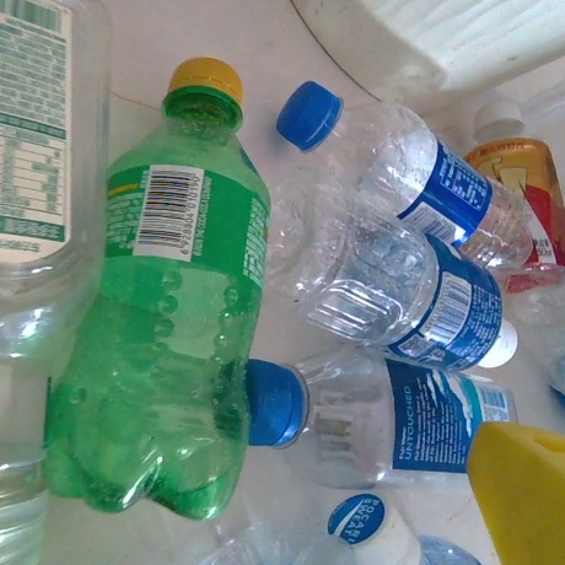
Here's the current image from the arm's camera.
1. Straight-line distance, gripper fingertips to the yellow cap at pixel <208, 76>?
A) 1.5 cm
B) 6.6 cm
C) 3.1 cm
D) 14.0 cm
D
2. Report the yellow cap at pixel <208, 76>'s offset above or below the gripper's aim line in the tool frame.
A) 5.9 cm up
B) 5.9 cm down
A
